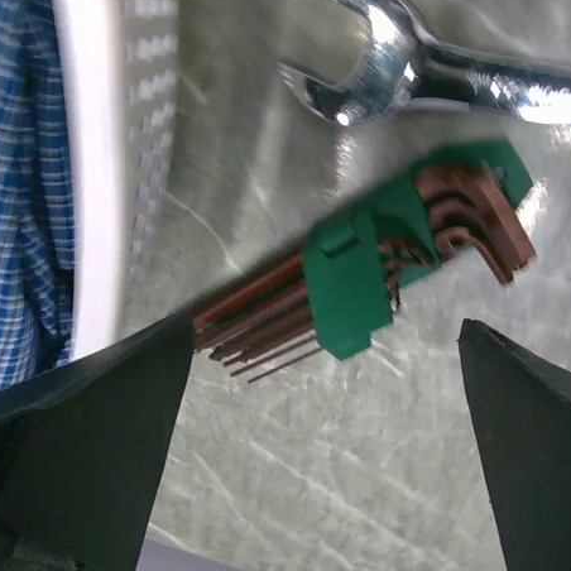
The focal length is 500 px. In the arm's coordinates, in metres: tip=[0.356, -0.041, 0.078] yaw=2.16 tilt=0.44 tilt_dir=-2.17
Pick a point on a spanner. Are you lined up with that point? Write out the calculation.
Spanner: at (404, 71)
Spot straight below the gripper: (349, 271)
Error right in the image ~ 0.015 m
Error up in the image ~ 0.067 m
Image right, in the arm's axes = (cos(yaw), sin(yaw)) = (cos(2.16), sin(2.16)) = (-0.556, 0.831)
Image up, in the arm's axes = (-sin(yaw), cos(yaw)) = (-0.831, -0.556)
Move = error right * image right + error up * image up = 0.015 * (-0.556, 0.831) + 0.067 * (-0.831, -0.556) = (-0.064, -0.025) m
Goal = tip + move = (0.356, -0.041) + (-0.064, -0.025) = (0.292, -0.066) m
Distance to move = sqrt((-0.064)**2 + (-0.025)**2) = 0.069 m
Lined up (within 0.02 m)? 0.069 >= 0.02, so no
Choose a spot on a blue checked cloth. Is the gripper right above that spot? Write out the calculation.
Blue checked cloth: at (9, 230)
Spot straight below the gripper: (349, 271)
Error right in the image ~ -0.101 m
Error up in the image ~ 0.024 m
Image right, in the arm's axes = (cos(yaw), sin(yaw)) = (cos(2.16), sin(2.16)) = (-0.556, 0.831)
Image up, in the arm's axes = (-sin(yaw), cos(yaw)) = (-0.831, -0.556)
Move = error right * image right + error up * image up = -0.101 * (-0.556, 0.831) + 0.024 * (-0.831, -0.556) = (0.036, -0.097) m
Goal = tip + move = (0.356, -0.041) + (0.036, -0.097) = (0.392, -0.138) m
Distance to move = sqrt(0.036**2 + (-0.097)**2) = 0.103 m
Lined up (within 0.02 m)? 0.103 >= 0.02, so no
